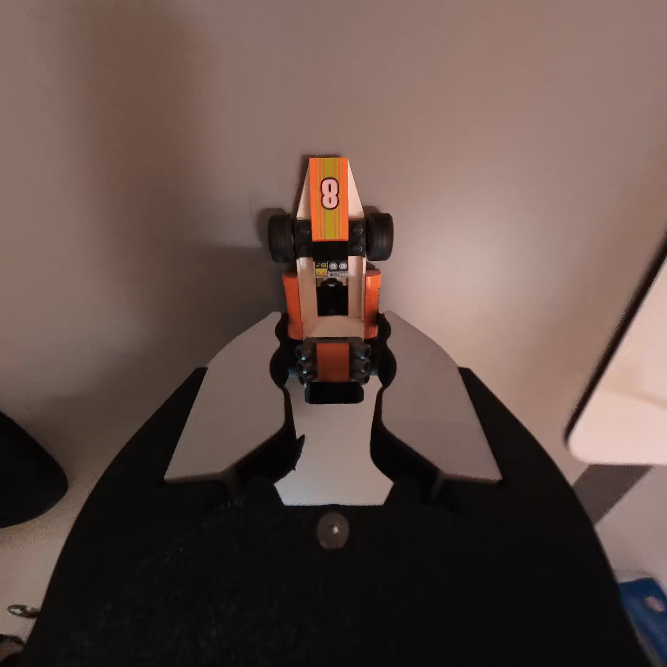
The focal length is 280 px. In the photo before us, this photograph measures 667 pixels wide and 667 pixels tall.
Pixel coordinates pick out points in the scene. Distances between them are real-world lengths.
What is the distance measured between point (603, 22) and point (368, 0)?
8.8 centimetres

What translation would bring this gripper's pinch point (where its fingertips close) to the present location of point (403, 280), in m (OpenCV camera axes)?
(0.037, -0.020, 0.005)

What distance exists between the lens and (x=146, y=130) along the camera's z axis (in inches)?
4.73

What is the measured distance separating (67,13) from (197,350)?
14.6 centimetres

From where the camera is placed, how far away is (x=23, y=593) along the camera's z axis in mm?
307

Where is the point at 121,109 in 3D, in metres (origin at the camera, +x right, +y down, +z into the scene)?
(-0.089, -0.094, 0.117)

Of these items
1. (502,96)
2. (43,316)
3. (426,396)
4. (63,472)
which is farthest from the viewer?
(63,472)

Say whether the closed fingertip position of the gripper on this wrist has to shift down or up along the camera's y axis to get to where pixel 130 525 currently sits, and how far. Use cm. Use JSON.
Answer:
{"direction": "down", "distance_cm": 4.5}

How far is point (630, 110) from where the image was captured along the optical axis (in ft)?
0.379

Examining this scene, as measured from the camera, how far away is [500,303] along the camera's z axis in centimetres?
15.4

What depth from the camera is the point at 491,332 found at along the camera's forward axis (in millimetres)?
162

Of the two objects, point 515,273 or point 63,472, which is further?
point 63,472

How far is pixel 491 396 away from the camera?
8.2cm

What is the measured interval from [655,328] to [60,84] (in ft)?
1.008

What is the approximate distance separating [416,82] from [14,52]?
0.519 feet

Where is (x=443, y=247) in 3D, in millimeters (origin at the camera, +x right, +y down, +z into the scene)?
(55, -43, 141)

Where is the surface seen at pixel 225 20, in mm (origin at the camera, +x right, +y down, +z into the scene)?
(-40, -118, 105)

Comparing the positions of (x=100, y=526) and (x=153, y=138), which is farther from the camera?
(x=153, y=138)

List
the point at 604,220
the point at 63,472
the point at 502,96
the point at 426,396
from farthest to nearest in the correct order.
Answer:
the point at 63,472
the point at 604,220
the point at 502,96
the point at 426,396

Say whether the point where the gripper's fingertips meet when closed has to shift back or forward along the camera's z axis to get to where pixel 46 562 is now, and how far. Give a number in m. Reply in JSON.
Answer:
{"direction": "forward", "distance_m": 0.134}

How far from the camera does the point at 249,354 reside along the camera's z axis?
0.323 feet

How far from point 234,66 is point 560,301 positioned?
0.190m

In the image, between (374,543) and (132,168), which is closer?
(374,543)

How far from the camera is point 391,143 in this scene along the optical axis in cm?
12.2

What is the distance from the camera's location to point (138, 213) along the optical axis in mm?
135

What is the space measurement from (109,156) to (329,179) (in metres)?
0.100

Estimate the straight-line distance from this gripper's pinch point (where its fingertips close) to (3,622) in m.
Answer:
0.571
